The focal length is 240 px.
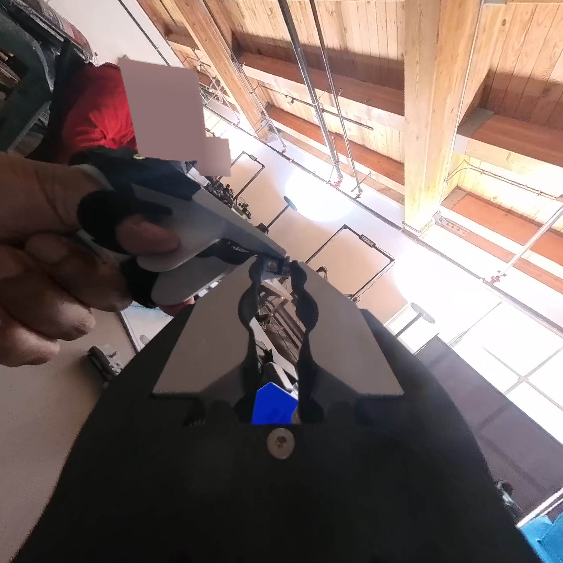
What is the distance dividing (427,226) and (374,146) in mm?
1639

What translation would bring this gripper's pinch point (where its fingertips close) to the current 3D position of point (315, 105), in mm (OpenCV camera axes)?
(492, -2514, 3239)

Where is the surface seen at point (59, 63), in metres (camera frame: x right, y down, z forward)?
(-0.827, -0.811, 0.880)

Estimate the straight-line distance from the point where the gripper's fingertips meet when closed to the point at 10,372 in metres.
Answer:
0.28

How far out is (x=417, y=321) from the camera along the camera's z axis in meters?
3.58

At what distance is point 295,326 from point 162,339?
367.3cm

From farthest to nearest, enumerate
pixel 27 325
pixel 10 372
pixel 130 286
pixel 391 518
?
pixel 10 372 → pixel 130 286 → pixel 27 325 → pixel 391 518

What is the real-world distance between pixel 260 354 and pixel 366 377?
0.64 meters

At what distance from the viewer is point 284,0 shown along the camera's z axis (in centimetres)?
245.4

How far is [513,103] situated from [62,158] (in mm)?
3312

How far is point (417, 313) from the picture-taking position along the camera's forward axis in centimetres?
369.7

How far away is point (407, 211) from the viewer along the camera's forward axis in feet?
11.29

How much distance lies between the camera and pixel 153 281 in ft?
0.50

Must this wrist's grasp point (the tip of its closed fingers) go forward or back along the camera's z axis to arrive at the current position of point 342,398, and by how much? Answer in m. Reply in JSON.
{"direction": "back", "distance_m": 0.088}

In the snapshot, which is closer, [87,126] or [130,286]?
[130,286]

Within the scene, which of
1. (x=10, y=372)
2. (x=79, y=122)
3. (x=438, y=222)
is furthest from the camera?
(x=438, y=222)

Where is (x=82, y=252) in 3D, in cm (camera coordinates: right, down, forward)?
(-10.3, -1.5, 12.3)

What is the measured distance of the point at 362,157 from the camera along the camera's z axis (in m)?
4.19

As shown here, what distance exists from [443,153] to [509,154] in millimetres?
546

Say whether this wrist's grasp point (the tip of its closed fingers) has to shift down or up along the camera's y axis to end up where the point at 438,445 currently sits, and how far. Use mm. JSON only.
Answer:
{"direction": "down", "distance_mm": 53}

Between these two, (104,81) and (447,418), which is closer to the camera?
(447,418)

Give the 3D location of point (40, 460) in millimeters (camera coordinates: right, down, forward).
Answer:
(-199, 147, 194)

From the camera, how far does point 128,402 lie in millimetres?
61

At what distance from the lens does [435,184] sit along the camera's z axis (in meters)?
2.87

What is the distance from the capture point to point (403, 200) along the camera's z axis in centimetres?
408.2

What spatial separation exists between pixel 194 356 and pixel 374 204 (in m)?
4.94

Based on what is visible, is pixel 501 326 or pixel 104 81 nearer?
pixel 104 81
